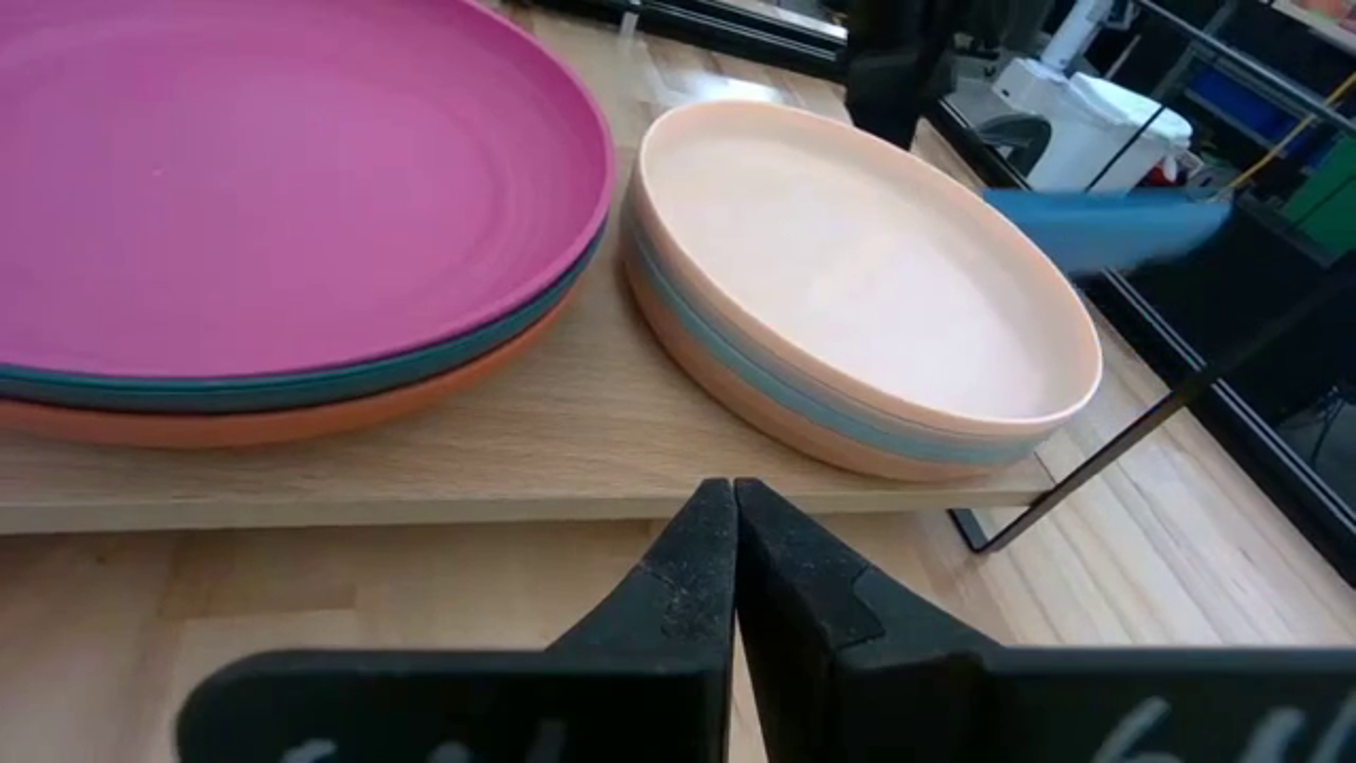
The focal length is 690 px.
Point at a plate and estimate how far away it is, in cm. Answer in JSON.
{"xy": [854, 261], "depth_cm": 28.4}
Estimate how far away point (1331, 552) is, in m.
0.376
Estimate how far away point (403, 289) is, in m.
0.188
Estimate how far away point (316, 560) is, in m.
0.193
